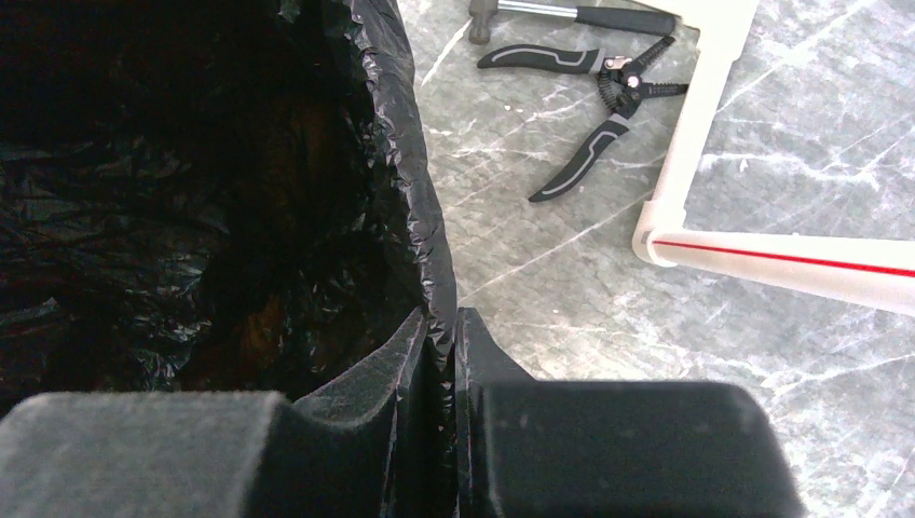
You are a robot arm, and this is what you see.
With the least rotation, the arm should get the white pipe @ [852, 270] off the edge of the image. Should the camera yaw left or right? -> left
Is the pixel column number of the hammer @ [650, 22] higher than that of the image's centre column? -> yes
If the gripper needs to retreat from the hammer @ [650, 22], does it go right or left from the camera's viewpoint? -> left
